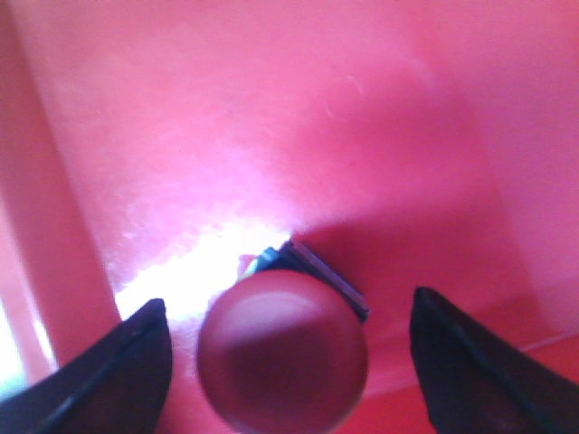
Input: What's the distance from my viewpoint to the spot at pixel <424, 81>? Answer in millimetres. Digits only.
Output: 165
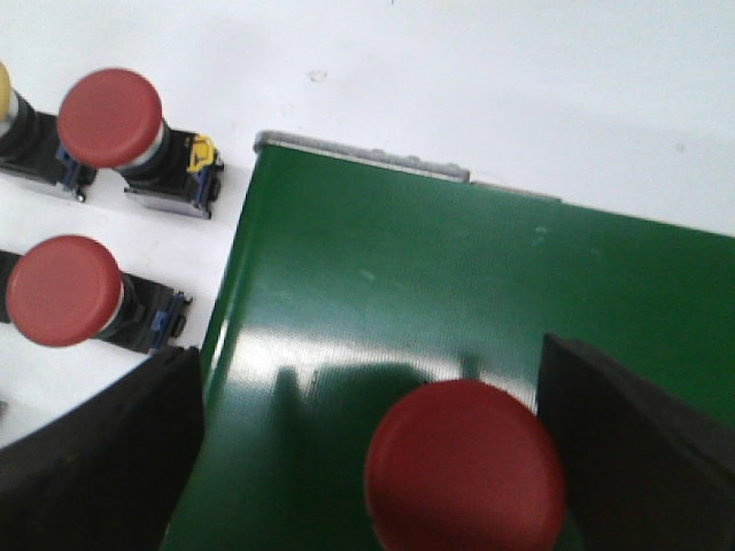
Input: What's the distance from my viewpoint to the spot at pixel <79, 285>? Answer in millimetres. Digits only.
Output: 189
